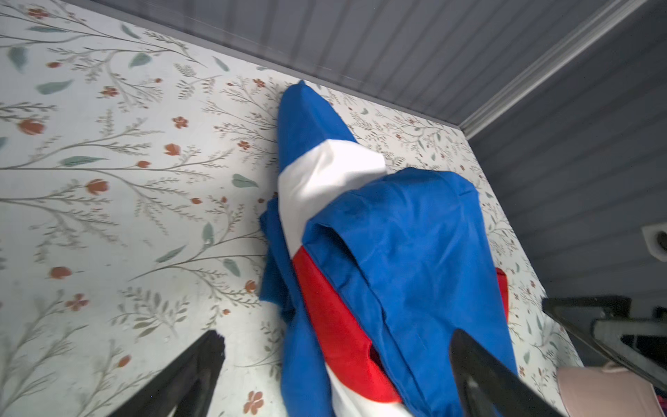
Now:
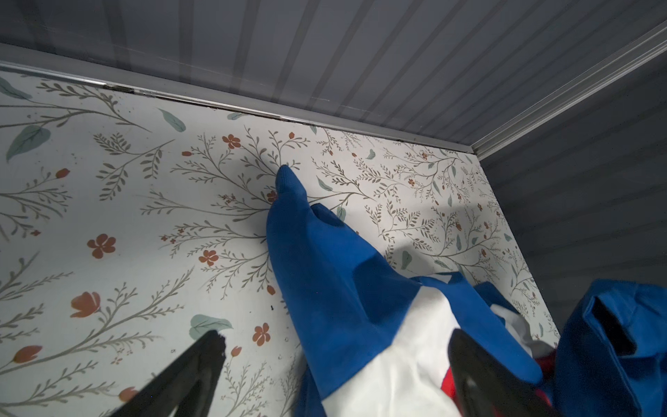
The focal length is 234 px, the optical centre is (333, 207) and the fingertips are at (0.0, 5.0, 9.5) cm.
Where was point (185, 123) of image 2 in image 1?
[229, 67]
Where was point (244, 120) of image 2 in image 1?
[267, 72]
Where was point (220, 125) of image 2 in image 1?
[251, 72]
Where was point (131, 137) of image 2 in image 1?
[196, 69]
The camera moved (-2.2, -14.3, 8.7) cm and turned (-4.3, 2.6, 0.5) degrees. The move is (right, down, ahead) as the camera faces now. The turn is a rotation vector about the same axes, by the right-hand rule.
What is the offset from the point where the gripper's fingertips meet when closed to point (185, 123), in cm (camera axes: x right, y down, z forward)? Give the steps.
In image 1: (229, 67)
Lens distortion: small, but non-square pixels can throw off triangulation
Estimated depth ≈ 24.7 cm
Right of the camera ≈ -15.6 cm
Down from the camera ≈ -8.3 cm
From the fingertips = (right, down, depth) - fingertips = (-15.6, -8.3, 24.7) - (0.0, 5.0, 9.5) = (-15.6, -13.3, 15.2) cm
Would closing now pinch that exact spot? no
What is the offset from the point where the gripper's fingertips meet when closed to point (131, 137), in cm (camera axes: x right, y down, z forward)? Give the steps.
In image 1: (196, 69)
Lens distortion: small, but non-square pixels can throw off triangulation
Estimated depth ≈ 21.7 cm
Right of the camera ≈ -18.7 cm
Down from the camera ≈ -6.1 cm
From the fingertips = (right, down, depth) - fingertips = (-18.7, -6.1, 21.7) - (0.0, 5.0, 9.5) = (-18.7, -11.1, 12.2) cm
Would closing now pinch that exact spot? no
